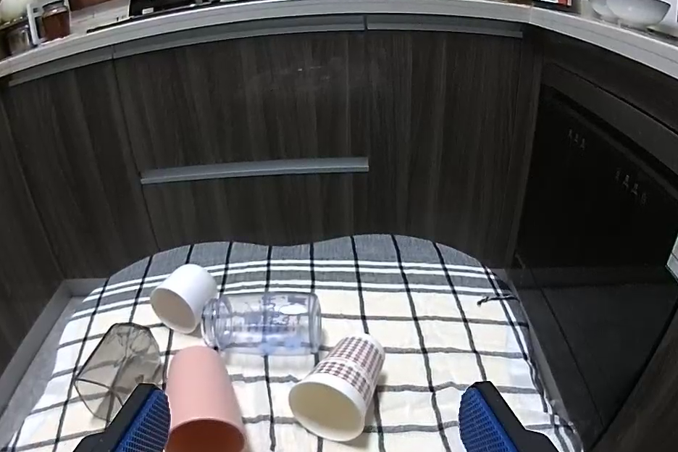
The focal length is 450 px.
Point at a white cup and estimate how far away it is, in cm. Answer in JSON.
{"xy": [185, 295], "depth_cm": 49.5}
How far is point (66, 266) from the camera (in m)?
1.28
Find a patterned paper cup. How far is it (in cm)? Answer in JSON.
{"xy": [338, 387], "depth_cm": 36.5}
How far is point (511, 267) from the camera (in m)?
1.17
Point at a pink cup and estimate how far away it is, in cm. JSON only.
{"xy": [202, 408], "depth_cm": 35.2}
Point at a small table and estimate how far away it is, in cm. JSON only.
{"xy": [379, 252], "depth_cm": 63.9}
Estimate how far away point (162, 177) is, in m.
1.09
